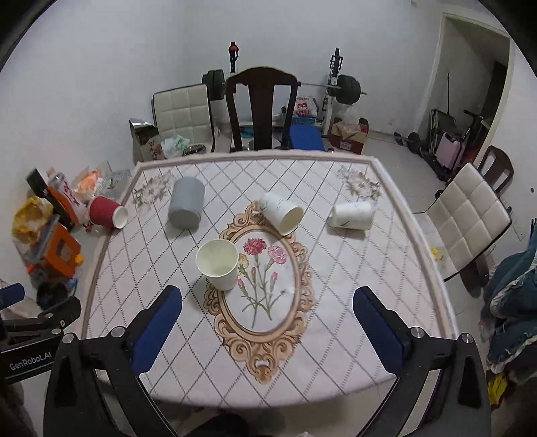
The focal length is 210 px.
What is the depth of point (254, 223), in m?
0.494
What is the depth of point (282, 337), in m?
0.338
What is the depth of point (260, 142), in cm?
123.7
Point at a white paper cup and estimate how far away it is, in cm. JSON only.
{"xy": [282, 213], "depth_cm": 43.1}
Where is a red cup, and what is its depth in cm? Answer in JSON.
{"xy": [107, 213], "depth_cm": 43.1}
